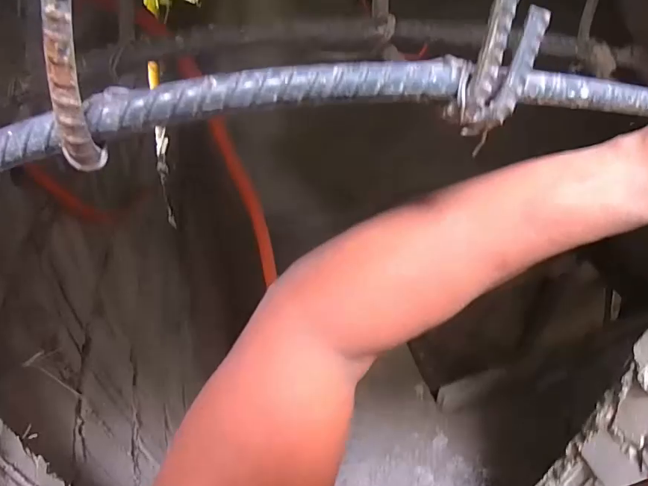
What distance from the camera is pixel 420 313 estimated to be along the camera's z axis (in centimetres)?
25.7

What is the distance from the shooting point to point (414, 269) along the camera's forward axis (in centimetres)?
25.6

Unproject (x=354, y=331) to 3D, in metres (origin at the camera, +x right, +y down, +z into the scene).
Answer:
(0.017, 0.050, 0.255)

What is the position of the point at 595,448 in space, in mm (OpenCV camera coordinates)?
(720, 557, 988)

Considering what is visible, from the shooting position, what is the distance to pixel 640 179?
216 millimetres

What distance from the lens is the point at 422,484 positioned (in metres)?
2.343

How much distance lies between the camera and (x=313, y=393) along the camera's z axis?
23.2cm

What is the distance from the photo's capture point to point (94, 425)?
62.8 cm

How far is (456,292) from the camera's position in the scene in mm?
255

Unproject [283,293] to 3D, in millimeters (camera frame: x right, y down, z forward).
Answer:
(-24, 30, 275)

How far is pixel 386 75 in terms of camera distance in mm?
175

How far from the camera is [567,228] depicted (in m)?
0.233
